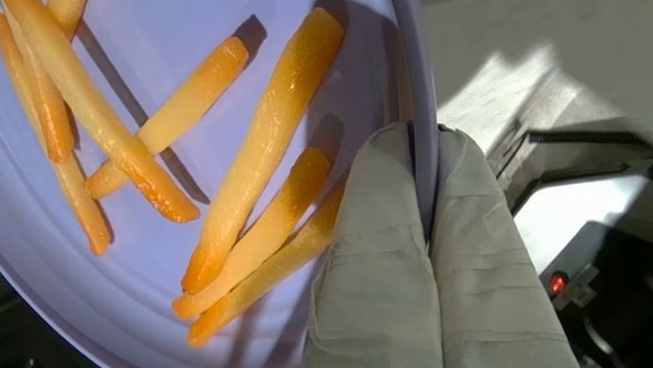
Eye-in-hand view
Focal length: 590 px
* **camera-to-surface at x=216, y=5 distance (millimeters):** 153
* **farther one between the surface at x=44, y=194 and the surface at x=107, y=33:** surface at x=44, y=194
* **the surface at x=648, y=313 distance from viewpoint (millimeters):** 860
